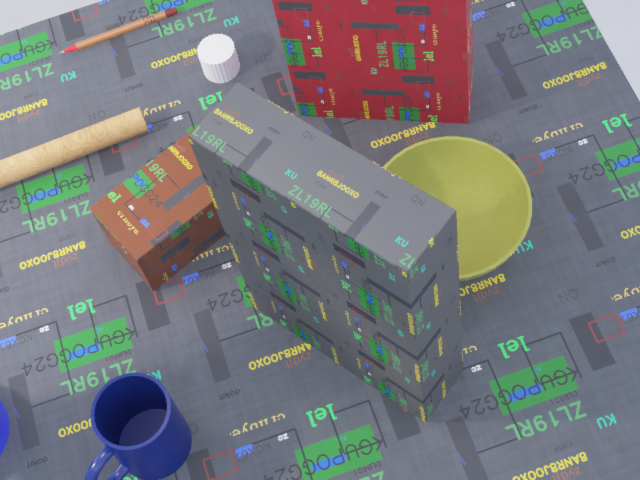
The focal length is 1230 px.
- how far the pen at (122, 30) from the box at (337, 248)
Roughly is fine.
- Just about 53 cm.
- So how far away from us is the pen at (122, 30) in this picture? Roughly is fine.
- Maybe 126 cm.
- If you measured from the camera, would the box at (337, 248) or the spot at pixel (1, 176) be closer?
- The box at (337, 248).
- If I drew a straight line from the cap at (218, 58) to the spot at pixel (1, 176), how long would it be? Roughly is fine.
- Roughly 24 cm in a straight line.
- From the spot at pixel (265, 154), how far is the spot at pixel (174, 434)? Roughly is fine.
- Approximately 28 cm.
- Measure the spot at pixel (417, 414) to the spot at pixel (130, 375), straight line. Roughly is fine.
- Around 24 cm.
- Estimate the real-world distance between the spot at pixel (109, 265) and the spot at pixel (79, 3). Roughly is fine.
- ~138 cm
